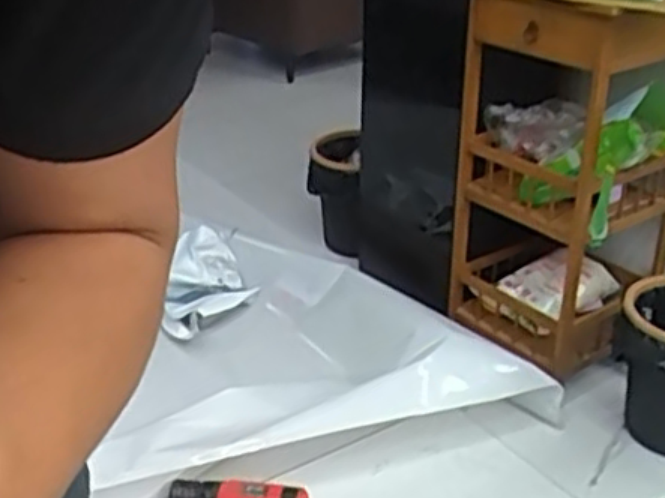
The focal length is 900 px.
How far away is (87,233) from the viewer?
356 mm

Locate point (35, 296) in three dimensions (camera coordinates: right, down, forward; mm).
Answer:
(-108, 17, 325)

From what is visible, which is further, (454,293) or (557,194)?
(454,293)

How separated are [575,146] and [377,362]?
24.05 inches

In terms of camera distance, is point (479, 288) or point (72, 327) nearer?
point (72, 327)

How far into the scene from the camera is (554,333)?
5.757 feet

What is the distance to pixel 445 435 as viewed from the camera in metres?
1.793

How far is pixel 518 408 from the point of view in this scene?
1821 mm

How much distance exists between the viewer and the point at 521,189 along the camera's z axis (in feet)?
5.657

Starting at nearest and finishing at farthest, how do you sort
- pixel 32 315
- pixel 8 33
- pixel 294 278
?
pixel 8 33 < pixel 32 315 < pixel 294 278

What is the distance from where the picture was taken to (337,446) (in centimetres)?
170.6

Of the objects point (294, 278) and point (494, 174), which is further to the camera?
point (294, 278)

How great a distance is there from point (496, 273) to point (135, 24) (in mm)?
1784

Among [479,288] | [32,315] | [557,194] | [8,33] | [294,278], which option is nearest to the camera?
[8,33]

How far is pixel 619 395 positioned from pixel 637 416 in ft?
0.197

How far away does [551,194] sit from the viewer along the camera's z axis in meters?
1.672

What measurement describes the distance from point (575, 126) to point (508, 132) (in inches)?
5.11

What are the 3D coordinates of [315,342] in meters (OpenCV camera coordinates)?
(-0.037, 0.211, 2.032)

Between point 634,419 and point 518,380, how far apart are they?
0.827ft

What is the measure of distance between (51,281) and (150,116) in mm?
74

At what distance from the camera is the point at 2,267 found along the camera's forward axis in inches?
13.29

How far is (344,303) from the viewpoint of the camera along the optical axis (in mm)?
2040

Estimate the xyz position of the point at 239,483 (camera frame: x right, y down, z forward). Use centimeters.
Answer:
(-15.9, 40.2, 154.4)
